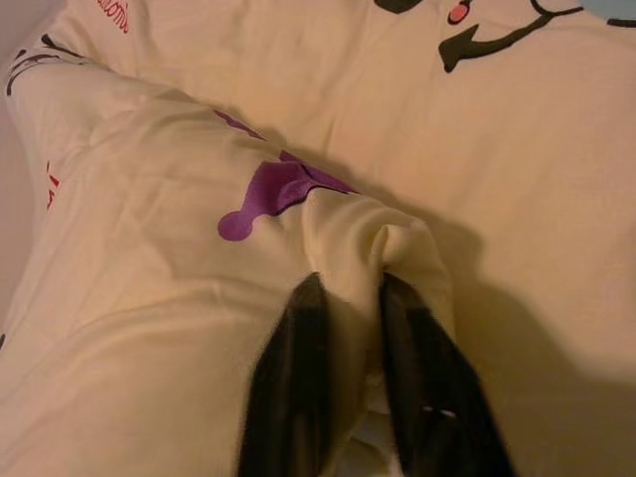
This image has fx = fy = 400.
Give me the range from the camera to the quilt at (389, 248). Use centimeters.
It's roughly 10.3 centimeters from the lens.
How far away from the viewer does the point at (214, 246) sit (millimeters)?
Somewhere near 132 millimeters.
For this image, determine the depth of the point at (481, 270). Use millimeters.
I'd say 133 millimeters.
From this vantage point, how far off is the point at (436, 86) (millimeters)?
Roughly 171 millimeters from the viewpoint.
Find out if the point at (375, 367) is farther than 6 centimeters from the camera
Yes
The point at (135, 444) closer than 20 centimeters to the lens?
Yes
